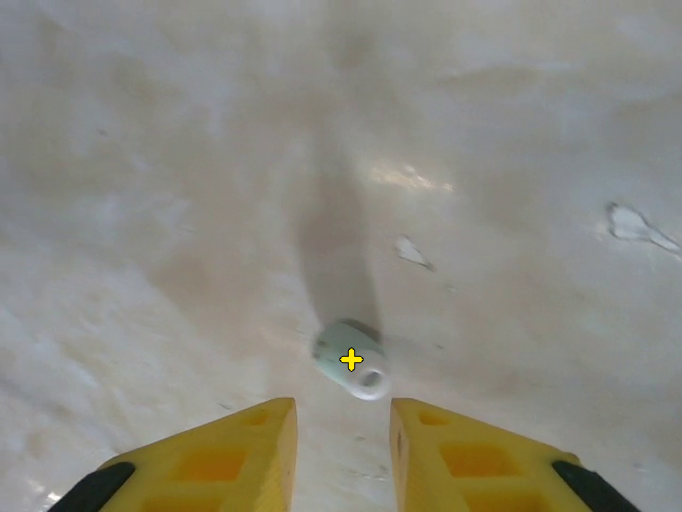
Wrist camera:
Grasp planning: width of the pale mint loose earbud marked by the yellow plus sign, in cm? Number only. 1.6
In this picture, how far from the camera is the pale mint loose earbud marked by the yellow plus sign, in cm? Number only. 11.5
